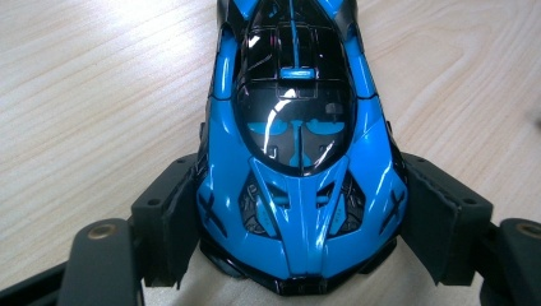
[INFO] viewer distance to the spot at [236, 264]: 73 millimetres
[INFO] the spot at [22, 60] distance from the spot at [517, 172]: 244 millimetres
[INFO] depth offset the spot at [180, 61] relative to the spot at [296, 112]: 62 millimetres
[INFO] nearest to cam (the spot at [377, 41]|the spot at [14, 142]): the spot at [14, 142]
